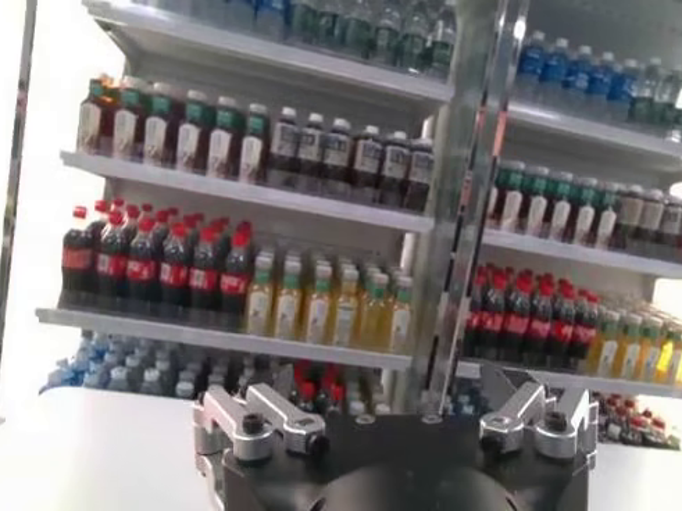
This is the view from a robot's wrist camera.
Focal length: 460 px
the surface at 488,111 depth value (inches)	40.4
camera-nearest of the surface at 314,222 and the surface at 434,170	surface at 434,170
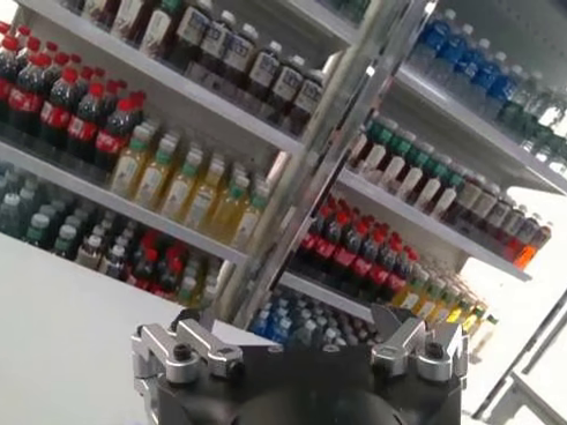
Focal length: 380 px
the surface at 434,215 depth value (inches)	49.4
camera-nearest of the surface at 109,314 and the surface at 187,180	surface at 109,314
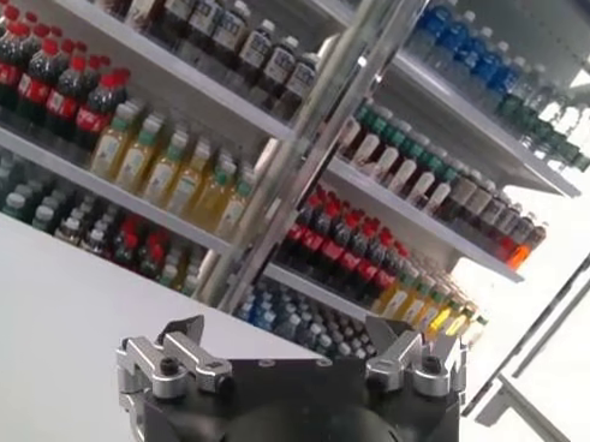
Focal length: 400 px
the surface at 505,261 depth value (inches)	56.2
camera-nearest of the surface at 191,264 and the surface at 7,251	surface at 7,251
